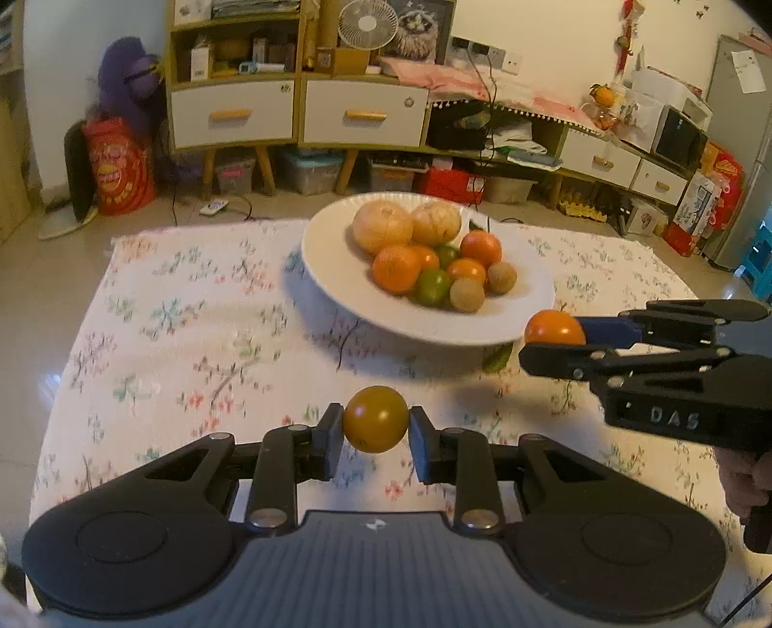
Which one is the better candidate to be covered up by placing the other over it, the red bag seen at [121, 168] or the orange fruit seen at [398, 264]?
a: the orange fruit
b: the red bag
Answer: a
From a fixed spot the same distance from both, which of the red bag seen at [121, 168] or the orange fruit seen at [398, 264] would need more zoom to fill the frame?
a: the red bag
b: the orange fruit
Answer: b
